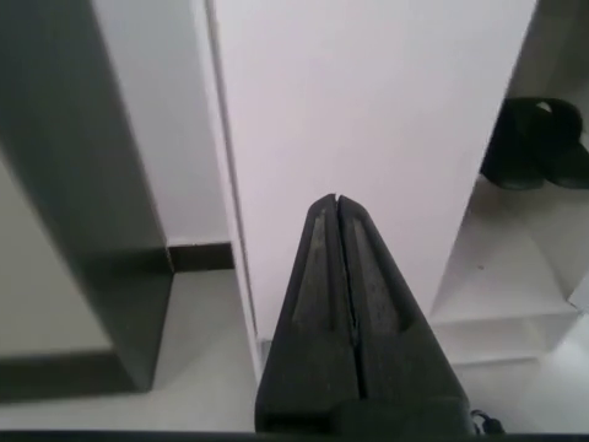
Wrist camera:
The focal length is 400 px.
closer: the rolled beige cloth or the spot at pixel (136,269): rolled beige cloth not visible
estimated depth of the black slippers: 20.1 in
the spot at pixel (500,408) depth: 25.1 in
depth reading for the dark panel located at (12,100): 14.4 in
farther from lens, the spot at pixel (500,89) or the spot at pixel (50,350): the spot at pixel (50,350)
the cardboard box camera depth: not in the image
